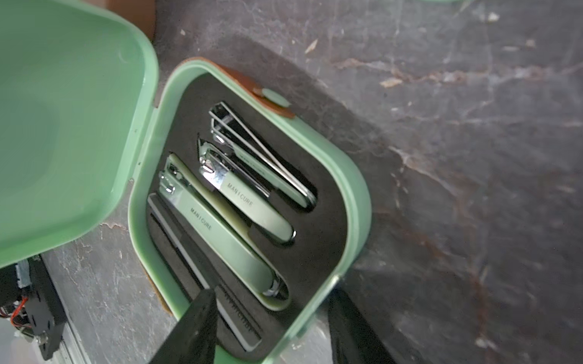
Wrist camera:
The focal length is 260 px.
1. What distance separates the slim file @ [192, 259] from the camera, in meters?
0.127 m.
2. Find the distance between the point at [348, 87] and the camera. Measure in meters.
That's 0.095 m.
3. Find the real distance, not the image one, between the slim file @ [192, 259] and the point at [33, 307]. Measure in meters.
About 0.282 m.
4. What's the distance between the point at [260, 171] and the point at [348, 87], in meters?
I get 0.045 m.
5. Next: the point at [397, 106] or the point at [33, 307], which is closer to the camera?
The point at [397, 106], I think.
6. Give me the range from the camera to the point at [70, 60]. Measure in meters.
Its depth is about 0.088 m.
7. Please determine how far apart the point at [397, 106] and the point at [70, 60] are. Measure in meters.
Roughly 0.119 m in a straight line.
